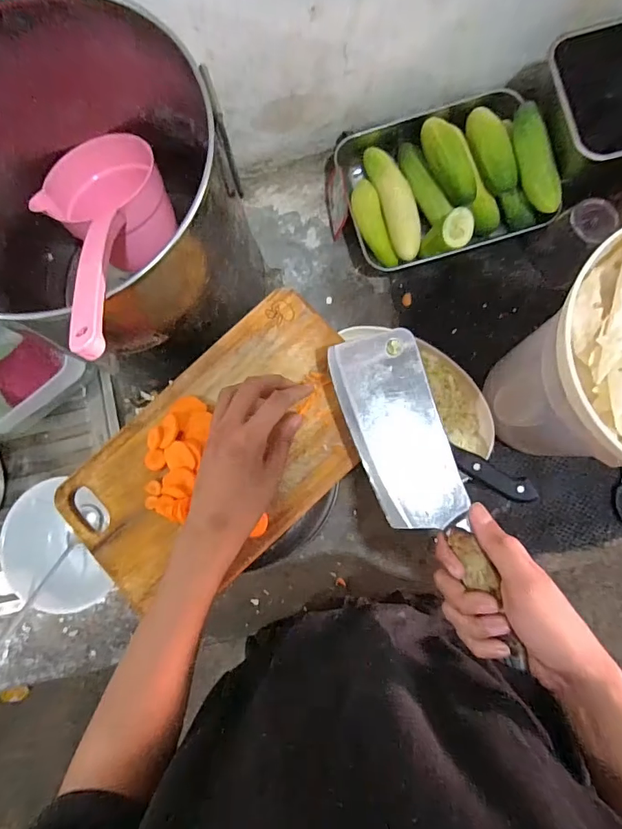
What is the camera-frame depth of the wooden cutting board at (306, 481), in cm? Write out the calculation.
Opposite edges: (95, 560), (341, 337)
Physical span across the view: about 31.2 cm
Apparent span = sqrt((341 - 95)^2 + (560 - 337)^2) = 332 px
Focal length: about 440 px
Depth = focal length * physical span / apparent span = 440 * 31.2 / 332 = 41.3 cm
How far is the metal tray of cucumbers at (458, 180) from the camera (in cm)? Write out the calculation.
Opposite edges: (328, 217), (553, 149)
Physical span across the view: about 30.1 cm
Apparent span = sqrt((553 - 328)^2 + (217 - 149)^2) = 235 px
Depth = focal length * physical span / apparent span = 440 * 30.1 / 235 = 56.4 cm
